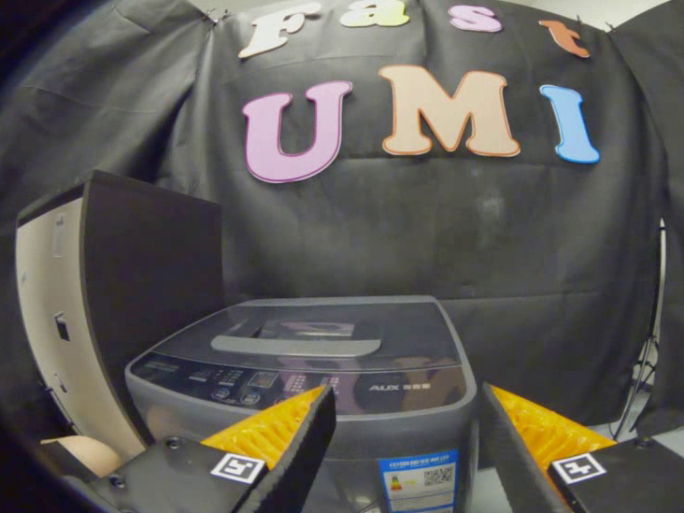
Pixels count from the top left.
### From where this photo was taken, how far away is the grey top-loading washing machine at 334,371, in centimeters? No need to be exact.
26 cm.

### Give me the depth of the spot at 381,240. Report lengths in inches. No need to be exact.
27 in.

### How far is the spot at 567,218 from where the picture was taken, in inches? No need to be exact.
24 in.

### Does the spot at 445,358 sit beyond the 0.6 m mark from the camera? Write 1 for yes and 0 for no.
0

